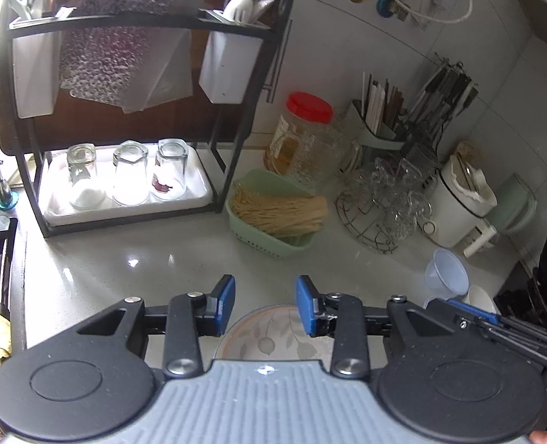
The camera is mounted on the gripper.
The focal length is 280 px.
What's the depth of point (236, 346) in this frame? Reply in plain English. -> Point (236, 346) lies at roughly 296 millimeters from the camera.
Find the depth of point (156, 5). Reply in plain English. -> Point (156, 5) appears at a camera distance of 189 millimeters.
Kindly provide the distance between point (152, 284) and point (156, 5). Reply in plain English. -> Going straight from point (152, 284) to point (156, 5) covers 325 millimeters.
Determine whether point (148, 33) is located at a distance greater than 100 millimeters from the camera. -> Yep.
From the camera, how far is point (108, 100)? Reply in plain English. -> The image puts point (108, 100) at a depth of 251 millimeters.
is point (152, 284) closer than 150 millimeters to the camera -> Nope.
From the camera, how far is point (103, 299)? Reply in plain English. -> In camera coordinates, point (103, 299) has a depth of 303 millimeters.
